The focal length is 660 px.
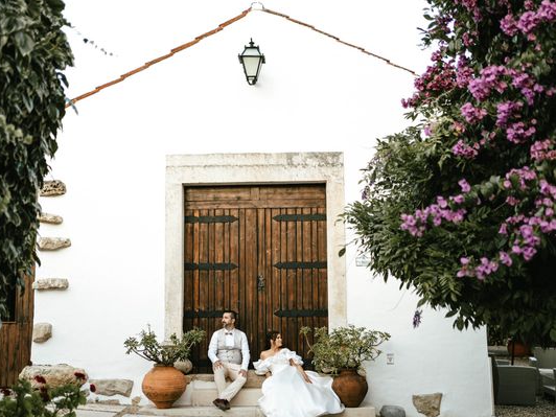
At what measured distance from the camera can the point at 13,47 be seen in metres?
2.31

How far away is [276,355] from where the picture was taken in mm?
6615

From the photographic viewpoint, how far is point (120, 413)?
6.25 m

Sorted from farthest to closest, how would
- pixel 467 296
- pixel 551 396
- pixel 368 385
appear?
pixel 551 396
pixel 368 385
pixel 467 296

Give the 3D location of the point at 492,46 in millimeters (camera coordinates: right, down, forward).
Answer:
(1015, -766, 3184)

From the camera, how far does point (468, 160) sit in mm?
3168

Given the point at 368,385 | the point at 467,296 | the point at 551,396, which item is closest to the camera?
the point at 467,296

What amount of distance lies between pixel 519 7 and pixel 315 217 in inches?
165

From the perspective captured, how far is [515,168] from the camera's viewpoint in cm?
305

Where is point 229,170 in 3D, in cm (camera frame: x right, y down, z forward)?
(-52, -40, 712)

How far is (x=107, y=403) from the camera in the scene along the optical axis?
22.1 ft

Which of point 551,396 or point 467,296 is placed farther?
point 551,396

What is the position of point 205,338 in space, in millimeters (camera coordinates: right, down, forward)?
(-775, 1383, 7045)

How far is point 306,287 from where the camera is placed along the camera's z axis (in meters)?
7.08

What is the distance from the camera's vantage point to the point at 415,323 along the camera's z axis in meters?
3.71

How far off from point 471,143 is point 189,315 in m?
4.60

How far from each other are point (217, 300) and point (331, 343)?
4.43 ft

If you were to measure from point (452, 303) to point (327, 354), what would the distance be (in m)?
3.38

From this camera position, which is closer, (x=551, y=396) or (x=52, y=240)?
(x=52, y=240)

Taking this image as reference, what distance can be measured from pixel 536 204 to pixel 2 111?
2.07 m

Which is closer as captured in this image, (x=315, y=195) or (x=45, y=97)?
(x=45, y=97)

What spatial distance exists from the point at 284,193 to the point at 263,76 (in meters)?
1.29

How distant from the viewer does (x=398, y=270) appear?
10.7ft
